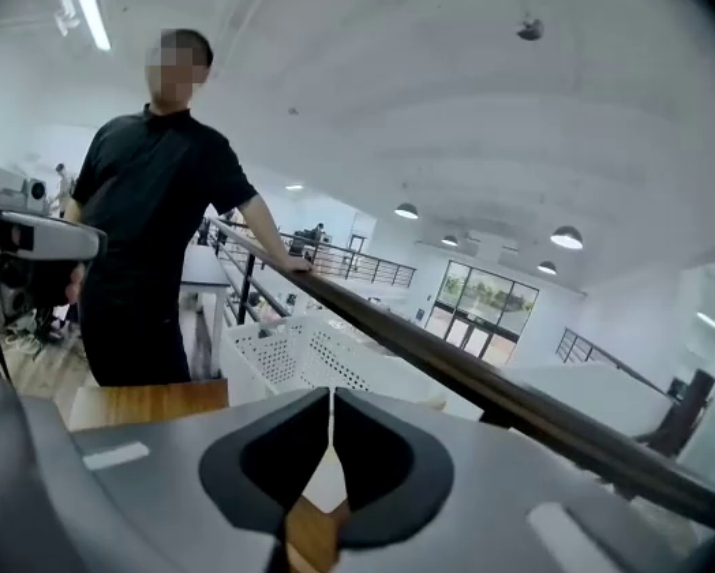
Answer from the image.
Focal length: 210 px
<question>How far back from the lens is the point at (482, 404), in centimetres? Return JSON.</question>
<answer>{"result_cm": 33.4}</answer>
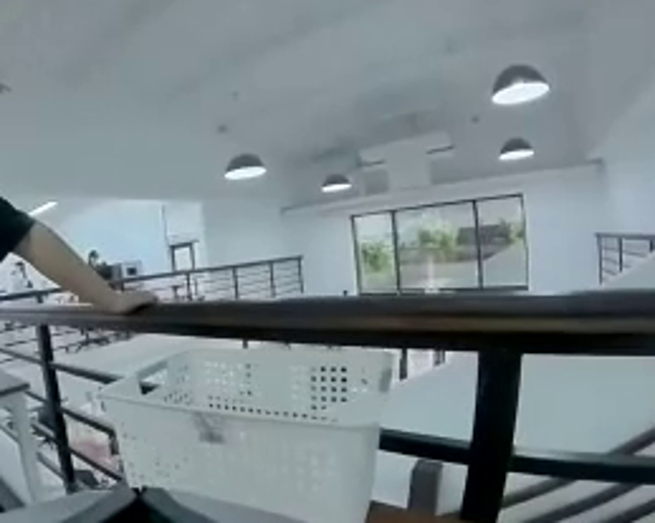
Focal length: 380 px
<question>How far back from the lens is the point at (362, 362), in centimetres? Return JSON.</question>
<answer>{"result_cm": 56.0}</answer>
